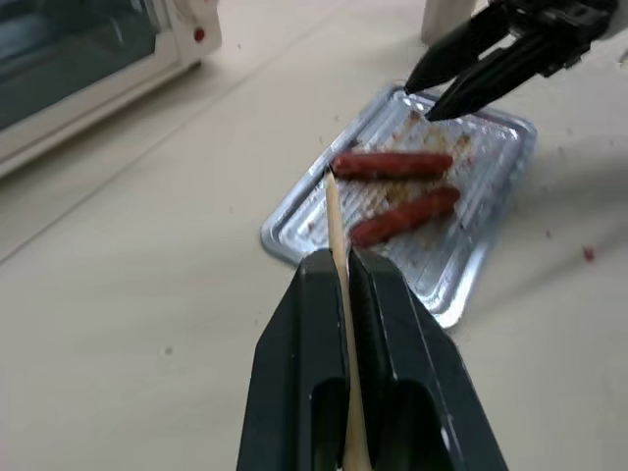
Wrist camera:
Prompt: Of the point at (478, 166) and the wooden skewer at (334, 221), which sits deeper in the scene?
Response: That would be the point at (478, 166).

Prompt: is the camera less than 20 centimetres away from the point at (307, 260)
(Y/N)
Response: Y

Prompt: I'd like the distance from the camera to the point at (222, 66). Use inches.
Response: Around 16.4 inches.

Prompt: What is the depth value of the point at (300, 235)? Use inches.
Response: It's 10.9 inches away.

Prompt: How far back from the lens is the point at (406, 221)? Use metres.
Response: 0.276 metres or so.

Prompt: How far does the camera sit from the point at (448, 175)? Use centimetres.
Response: Looks like 31.0 centimetres.

